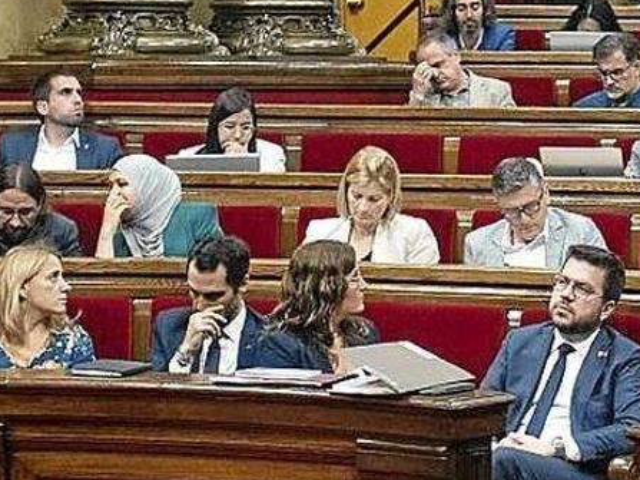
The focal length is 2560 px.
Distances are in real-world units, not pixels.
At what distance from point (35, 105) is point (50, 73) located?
0.30 m

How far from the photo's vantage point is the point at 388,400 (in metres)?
5.07

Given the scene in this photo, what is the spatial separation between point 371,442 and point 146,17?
237 inches

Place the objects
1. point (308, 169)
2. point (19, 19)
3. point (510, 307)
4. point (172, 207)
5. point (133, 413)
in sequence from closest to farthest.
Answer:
point (133, 413)
point (510, 307)
point (172, 207)
point (308, 169)
point (19, 19)

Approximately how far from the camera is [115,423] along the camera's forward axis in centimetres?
526

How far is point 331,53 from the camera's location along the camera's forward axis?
37.4 ft

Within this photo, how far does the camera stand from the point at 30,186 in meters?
7.65

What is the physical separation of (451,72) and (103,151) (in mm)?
1635

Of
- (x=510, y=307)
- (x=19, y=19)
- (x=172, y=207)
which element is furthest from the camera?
(x=19, y=19)

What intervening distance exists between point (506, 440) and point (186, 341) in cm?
83

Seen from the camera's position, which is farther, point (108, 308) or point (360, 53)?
point (360, 53)

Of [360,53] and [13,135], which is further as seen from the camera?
[360,53]

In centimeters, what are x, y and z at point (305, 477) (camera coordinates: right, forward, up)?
(-3, 517, -48)

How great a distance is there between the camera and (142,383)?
17.2ft

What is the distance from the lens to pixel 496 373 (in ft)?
20.5

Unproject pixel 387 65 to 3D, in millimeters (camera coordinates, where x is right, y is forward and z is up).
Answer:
(300, 11399, 780)

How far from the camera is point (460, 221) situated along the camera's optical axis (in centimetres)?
793

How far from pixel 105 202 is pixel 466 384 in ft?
10.5

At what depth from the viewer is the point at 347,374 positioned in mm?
5232

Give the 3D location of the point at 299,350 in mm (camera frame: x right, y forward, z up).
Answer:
(-47, 6035, -260)

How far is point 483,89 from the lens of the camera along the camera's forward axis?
33.7 feet

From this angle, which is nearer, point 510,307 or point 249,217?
point 510,307

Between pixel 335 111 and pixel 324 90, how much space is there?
1.48 m
